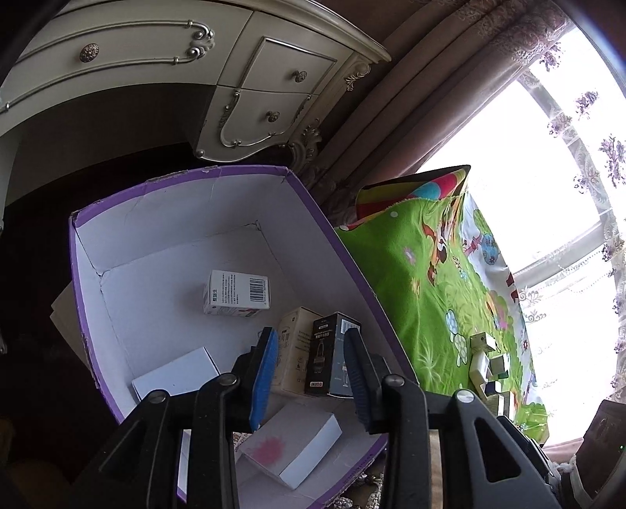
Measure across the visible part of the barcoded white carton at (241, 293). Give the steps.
Actual size ≈ 7.3 cm
Opposite edges: (203, 291), (269, 295)
Apparent size = √((269 − 203)² + (295 − 291)²) = 66 px
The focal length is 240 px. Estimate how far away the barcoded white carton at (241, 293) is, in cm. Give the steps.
Distance = focal length × actual size / apparent size = 240 × 7.3 / 66 = 26.5 cm
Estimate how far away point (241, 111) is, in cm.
37.3
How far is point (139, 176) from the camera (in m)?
0.729
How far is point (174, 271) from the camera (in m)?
0.257
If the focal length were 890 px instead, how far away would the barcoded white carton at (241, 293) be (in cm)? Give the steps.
Distance = focal length × actual size / apparent size = 890 × 7.3 / 66 = 98.4 cm
